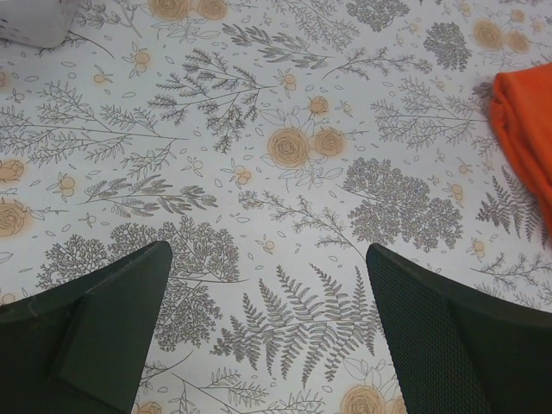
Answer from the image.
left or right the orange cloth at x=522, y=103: Right
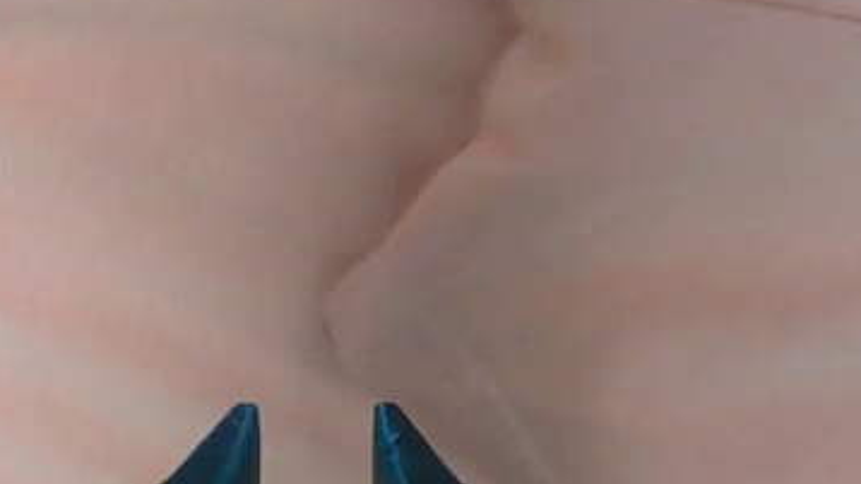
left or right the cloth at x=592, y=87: Right
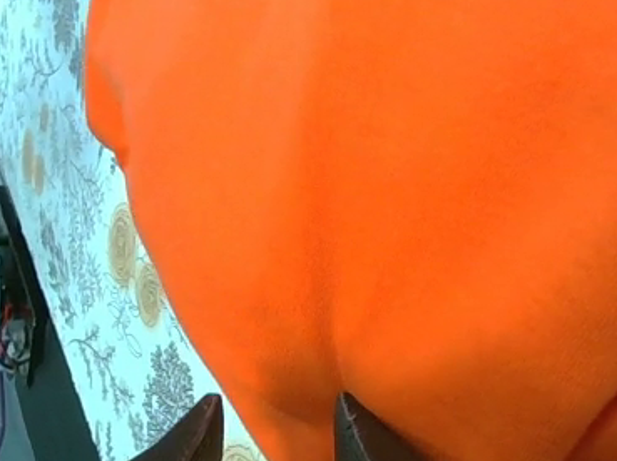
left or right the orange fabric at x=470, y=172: Right
